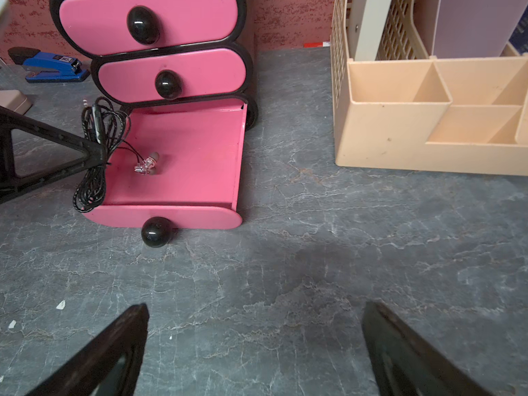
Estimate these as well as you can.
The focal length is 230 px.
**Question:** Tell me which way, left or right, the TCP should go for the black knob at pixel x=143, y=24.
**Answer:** My answer: left.

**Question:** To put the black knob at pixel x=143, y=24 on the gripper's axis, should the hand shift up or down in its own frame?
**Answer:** You'd move up.

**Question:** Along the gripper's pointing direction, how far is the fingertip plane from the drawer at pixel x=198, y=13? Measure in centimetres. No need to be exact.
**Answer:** 21 cm in the pointing direction.

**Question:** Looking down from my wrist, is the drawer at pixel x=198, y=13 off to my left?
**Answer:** Yep

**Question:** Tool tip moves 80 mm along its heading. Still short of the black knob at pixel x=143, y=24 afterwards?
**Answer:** Yep

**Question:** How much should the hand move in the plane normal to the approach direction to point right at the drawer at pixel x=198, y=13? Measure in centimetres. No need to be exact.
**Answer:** The gripper should go 5 cm left and 13 cm up.

